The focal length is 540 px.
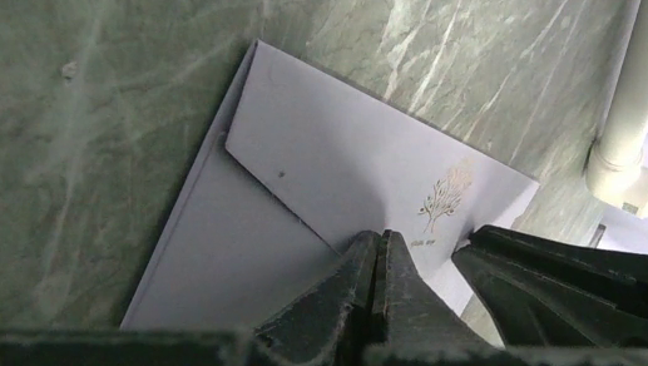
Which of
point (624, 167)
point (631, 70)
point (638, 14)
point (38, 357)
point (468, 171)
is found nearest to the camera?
point (38, 357)

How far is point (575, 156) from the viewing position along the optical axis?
0.32 m

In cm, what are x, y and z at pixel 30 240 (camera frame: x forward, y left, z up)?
(7.7, 3.8, -0.7)

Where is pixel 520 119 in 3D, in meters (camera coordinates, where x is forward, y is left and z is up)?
(0.205, -0.078, 0.025)

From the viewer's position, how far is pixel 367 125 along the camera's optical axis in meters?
0.12

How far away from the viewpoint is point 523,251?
199mm

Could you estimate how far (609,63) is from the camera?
10.70 inches

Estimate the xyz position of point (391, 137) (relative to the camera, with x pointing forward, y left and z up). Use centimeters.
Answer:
(13.2, -1.7, 1.1)

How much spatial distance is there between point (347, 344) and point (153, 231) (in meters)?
0.04

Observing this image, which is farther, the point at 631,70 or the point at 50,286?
the point at 631,70

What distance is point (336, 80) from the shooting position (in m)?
0.11

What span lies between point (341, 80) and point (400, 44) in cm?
1.9

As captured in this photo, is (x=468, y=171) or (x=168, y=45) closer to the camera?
(x=168, y=45)

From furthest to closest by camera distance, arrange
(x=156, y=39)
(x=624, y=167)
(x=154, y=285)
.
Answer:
(x=624, y=167) > (x=154, y=285) > (x=156, y=39)

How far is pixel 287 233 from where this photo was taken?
0.12m

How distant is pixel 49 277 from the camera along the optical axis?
0.08 m

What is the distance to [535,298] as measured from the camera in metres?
0.19

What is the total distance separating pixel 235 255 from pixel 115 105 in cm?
4.3

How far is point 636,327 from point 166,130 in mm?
148

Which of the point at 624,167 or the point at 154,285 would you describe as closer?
the point at 154,285

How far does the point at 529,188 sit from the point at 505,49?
0.388 feet

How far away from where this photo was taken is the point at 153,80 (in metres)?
0.08

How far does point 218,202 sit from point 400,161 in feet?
0.19
